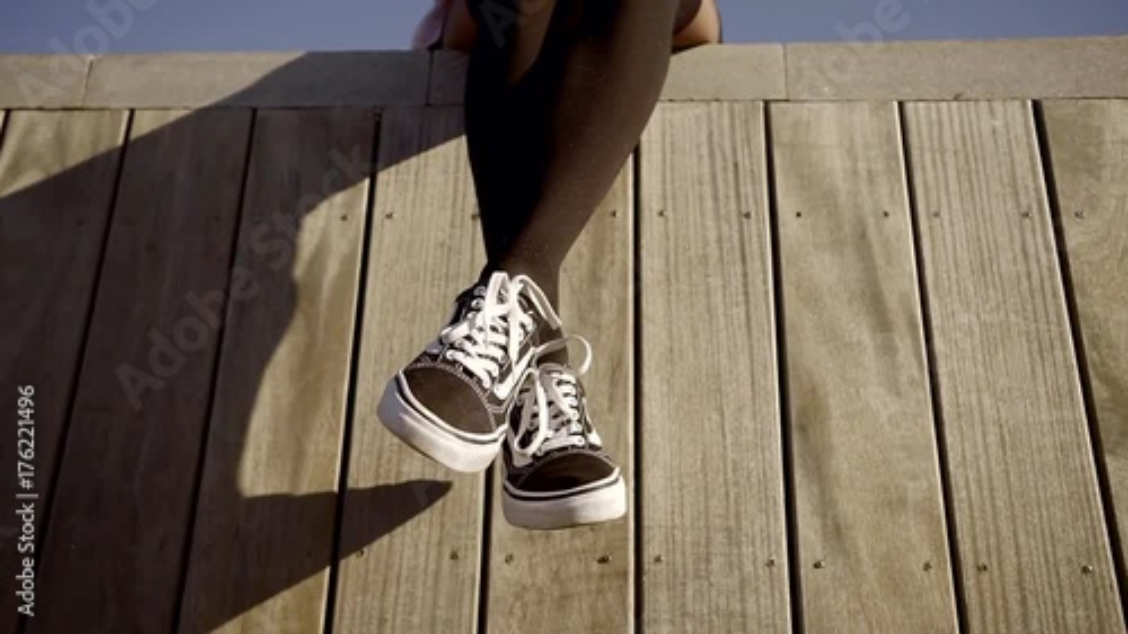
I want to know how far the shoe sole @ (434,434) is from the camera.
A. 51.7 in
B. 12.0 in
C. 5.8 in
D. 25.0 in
A
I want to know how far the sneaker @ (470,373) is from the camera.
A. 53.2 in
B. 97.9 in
A
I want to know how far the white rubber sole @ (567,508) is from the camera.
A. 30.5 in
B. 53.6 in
B
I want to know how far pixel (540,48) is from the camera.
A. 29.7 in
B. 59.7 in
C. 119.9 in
B
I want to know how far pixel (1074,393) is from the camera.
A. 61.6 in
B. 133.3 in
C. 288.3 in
A
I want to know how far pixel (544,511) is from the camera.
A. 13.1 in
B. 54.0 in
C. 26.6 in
B
